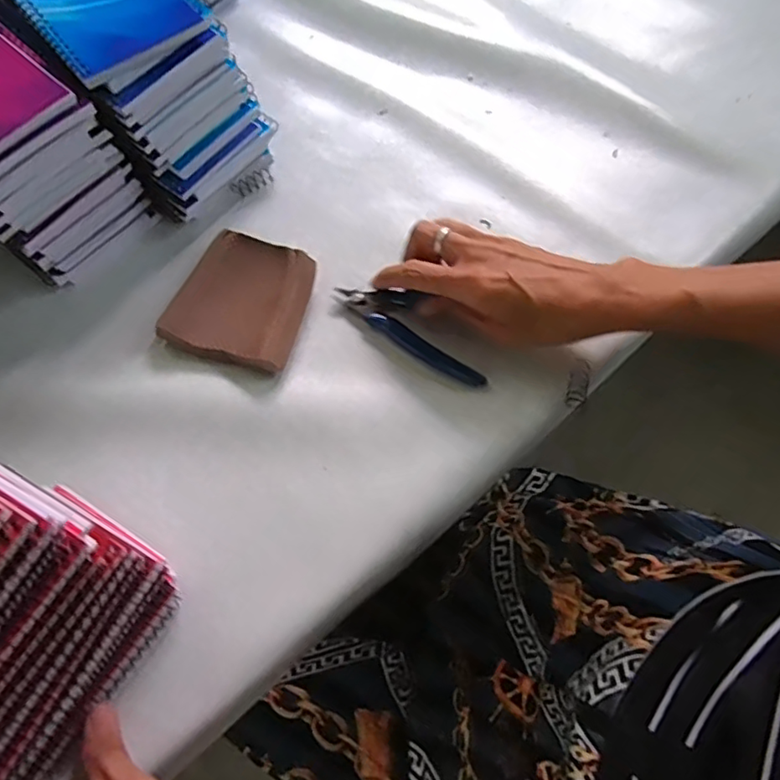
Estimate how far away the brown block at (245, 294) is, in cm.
38.4
